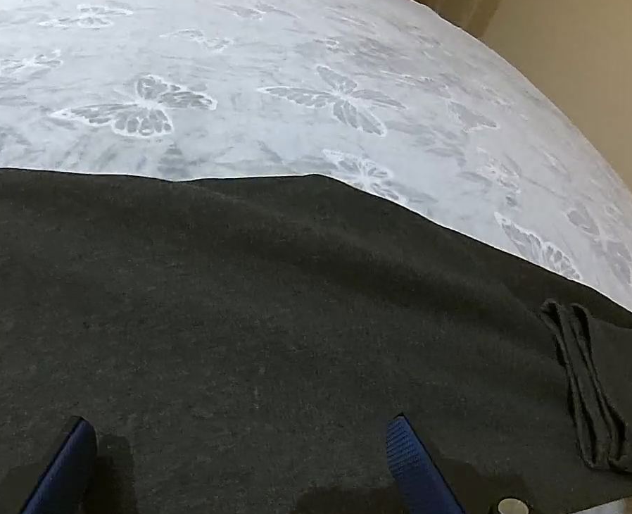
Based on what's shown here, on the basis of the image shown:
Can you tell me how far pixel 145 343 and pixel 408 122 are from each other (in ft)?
1.224

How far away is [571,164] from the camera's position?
617mm

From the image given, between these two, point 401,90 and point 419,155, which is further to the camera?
point 401,90

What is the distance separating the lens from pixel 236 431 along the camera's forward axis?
0.469 feet

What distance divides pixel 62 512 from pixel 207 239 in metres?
0.135

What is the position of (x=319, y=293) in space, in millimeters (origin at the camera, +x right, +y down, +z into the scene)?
(2, 16, 198)

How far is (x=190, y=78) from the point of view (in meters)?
0.355

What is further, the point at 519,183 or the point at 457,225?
the point at 519,183

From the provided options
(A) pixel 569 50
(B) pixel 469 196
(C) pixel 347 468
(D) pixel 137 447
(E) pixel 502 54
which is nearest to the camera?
(D) pixel 137 447

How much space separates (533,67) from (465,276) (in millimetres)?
2663

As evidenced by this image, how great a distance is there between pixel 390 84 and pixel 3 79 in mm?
424

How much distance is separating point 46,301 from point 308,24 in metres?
0.607

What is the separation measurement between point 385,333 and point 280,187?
9.9 cm

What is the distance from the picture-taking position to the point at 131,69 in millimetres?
341

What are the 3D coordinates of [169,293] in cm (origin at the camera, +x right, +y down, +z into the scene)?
(-5.9, 1.4, 16.9)

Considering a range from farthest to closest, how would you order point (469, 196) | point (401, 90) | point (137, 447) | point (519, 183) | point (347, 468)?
point (401, 90), point (519, 183), point (469, 196), point (347, 468), point (137, 447)

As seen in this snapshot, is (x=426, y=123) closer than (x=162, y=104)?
No

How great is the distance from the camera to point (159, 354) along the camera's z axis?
0.151 metres

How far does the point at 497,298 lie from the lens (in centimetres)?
23.6

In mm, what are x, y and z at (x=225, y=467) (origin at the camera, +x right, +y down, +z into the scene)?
(-29, 71, 133)

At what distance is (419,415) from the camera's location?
0.177 meters

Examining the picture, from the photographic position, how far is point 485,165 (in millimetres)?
436

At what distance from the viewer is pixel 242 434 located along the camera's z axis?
0.469 ft
